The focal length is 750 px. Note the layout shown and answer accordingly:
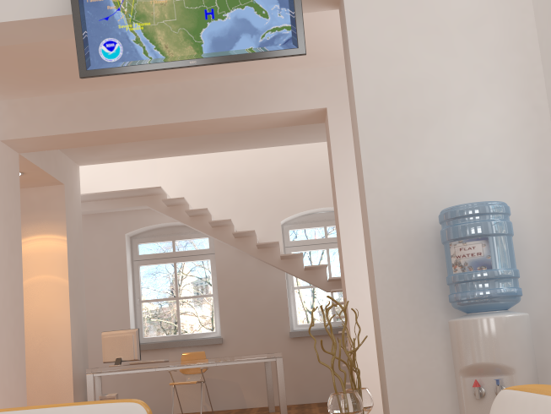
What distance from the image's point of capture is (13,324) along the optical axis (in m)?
6.99

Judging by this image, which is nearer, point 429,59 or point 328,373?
point 429,59

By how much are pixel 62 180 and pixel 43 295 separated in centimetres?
141

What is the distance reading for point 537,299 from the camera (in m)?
4.29

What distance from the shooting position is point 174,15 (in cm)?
451

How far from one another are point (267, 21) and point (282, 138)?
4.95 m

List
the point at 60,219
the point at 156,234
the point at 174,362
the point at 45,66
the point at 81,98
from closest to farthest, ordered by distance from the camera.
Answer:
1. the point at 45,66
2. the point at 81,98
3. the point at 174,362
4. the point at 60,219
5. the point at 156,234

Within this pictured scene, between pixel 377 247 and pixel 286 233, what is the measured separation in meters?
6.84

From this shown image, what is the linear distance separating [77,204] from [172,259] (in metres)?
2.06

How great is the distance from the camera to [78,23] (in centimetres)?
451

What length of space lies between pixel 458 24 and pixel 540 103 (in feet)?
2.23

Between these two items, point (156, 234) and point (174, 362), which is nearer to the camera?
point (174, 362)

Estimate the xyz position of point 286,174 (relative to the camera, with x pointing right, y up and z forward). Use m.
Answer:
(0.16, 0.48, 11.02)

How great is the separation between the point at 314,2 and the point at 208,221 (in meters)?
5.26

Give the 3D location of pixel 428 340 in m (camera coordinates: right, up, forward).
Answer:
(0.86, -0.76, 4.26)

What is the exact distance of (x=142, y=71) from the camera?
453cm

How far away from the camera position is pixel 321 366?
10512 mm

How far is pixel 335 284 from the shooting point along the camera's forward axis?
32.9 ft

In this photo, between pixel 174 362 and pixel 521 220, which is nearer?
pixel 521 220

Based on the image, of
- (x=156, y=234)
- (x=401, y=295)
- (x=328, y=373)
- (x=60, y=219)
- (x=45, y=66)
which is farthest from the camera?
(x=156, y=234)

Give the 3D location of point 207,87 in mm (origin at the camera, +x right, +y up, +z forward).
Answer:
(-654, 1140, 7146)

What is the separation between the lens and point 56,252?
896cm

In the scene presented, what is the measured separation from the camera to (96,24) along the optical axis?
4523 millimetres
